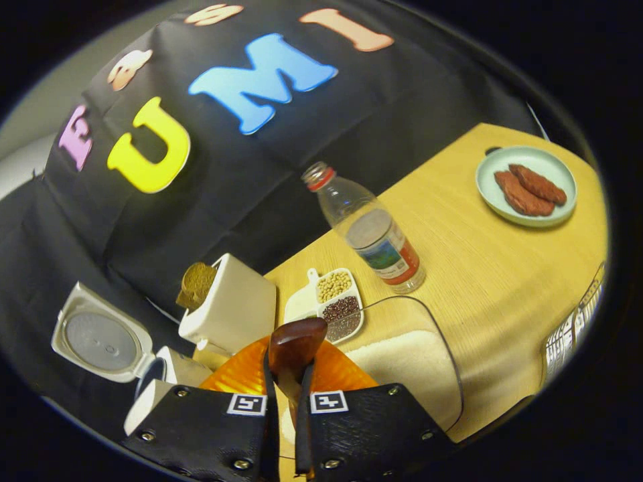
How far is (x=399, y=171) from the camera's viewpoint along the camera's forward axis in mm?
540

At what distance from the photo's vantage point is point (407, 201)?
0.43 meters

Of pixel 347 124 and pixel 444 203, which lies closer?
pixel 444 203

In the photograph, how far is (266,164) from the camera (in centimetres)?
51.3

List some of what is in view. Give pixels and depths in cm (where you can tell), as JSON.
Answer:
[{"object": "clear rice container", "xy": [424, 375]}, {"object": "white toaster", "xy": [234, 308], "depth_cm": 32.6}, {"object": "wooden table", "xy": [479, 267]}, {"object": "wooden spoon", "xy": [295, 341], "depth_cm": 8.7}, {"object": "pale plate", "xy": [526, 184]}, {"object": "plastic water bottle", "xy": [371, 230]}]

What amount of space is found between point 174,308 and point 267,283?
1.824 ft

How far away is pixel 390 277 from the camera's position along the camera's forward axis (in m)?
0.27

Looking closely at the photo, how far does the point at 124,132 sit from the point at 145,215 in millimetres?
353

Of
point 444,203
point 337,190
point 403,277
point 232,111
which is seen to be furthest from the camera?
point 232,111

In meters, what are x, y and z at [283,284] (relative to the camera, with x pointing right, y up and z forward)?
(-0.090, -0.119, 0.507)

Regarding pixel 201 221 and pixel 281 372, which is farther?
pixel 201 221

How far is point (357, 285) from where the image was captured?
357 millimetres

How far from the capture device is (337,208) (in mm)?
211

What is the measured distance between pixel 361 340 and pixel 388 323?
4.4cm

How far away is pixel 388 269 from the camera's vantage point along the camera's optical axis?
0.833 feet

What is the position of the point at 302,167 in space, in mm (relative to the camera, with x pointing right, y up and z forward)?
(-44, 216, 524)

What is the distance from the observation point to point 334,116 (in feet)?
1.51

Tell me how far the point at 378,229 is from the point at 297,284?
0.975ft
